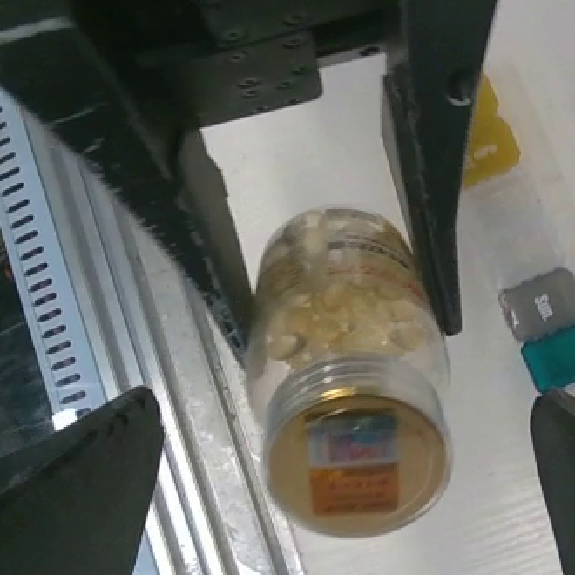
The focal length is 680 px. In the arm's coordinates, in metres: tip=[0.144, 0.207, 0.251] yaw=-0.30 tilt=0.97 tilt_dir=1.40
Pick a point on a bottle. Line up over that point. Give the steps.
Bottle: pixel (345, 351)
Going straight down, the gripper lands at: (348, 400)
Offset right in the image: about 0.001 m
Offset up in the image: about 0.011 m
Image right, in the arm's axes = (cos(yaw), sin(yaw)) = (cos(-0.30), sin(-0.30)) = (0.955, -0.296)
Image up, in the arm's axes = (-sin(yaw), cos(yaw)) = (0.296, 0.955)
Move = offset right * image right + offset up * image up = 0.001 * (0.955, -0.296) + 0.011 * (0.296, 0.955) = (0.004, 0.010) m
Target = tip + move = (0.144, 0.207) + (0.004, 0.010) = (0.148, 0.217) m
Distance to move = sqrt(0.004^2 + 0.010^2) = 0.011 m
Already lined up (within 0.02 m)? 0.011 < 0.02, so yes
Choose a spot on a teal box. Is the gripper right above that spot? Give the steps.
Teal box: pixel (567, 358)
Going straight down, the gripper lands at: (348, 400)
Offset right in the image: about 0.070 m
Offset up in the image: about 0.012 m
Image right, in the arm's axes = (cos(yaw), sin(yaw)) = (cos(-0.30), sin(-0.30)) = (0.955, -0.296)
Image up, in the arm's axes = (-sin(yaw), cos(yaw)) = (0.296, 0.955)
Move = offset right * image right + offset up * image up = 0.070 * (0.955, -0.296) + 0.012 * (0.296, 0.955) = (0.070, -0.009) m
Target = tip + move = (0.144, 0.207) + (0.070, -0.009) = (0.214, 0.198) m
Distance to move = sqrt(0.070^2 + (-0.009)^2) = 0.071 m
Lined up (within 0.02 m)? 0.071 >= 0.02, so no
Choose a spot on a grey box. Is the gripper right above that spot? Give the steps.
Grey box: pixel (544, 305)
Going straight down, the gripper lands at: (348, 400)
Offset right in the image: about 0.060 m
Offset up in the image: about 0.039 m
Image right, in the arm's axes = (cos(yaw), sin(yaw)) = (cos(-0.30), sin(-0.30)) = (0.955, -0.296)
Image up, in the arm's axes = (-sin(yaw), cos(yaw)) = (0.296, 0.955)
Move = offset right * image right + offset up * image up = 0.060 * (0.955, -0.296) + 0.039 * (0.296, 0.955) = (0.069, 0.019) m
Target = tip + move = (0.144, 0.207) + (0.069, 0.019) = (0.213, 0.226) m
Distance to move = sqrt(0.069^2 + 0.019^2) = 0.072 m
Lined up (within 0.02 m)? 0.072 >= 0.02, so no
